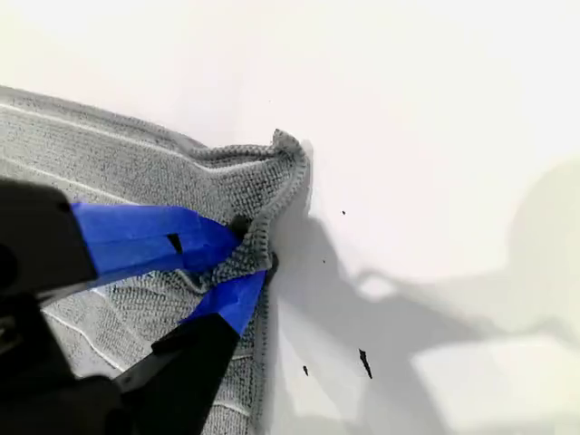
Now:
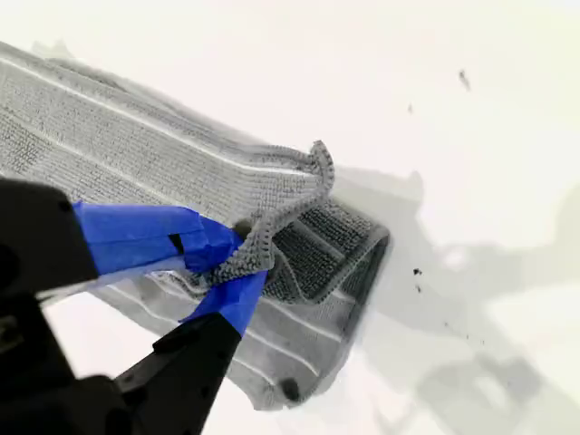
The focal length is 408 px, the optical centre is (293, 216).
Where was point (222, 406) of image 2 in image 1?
out of view
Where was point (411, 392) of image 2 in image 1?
out of view
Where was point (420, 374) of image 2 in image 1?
out of view
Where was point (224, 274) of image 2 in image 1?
moved
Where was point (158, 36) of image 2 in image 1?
out of view
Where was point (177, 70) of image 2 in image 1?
out of view
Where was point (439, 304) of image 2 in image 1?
out of view
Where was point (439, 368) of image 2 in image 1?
out of view
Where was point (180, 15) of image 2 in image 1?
out of view
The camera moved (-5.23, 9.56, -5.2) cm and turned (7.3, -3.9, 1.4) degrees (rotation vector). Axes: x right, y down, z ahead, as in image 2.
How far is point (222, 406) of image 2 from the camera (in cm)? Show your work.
Match in image 1: out of view, so can't triangulate
Depth ≈ 27.5 cm
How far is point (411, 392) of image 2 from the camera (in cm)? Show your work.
Match in image 1: out of view, so can't triangulate
Depth ≈ 21.1 cm
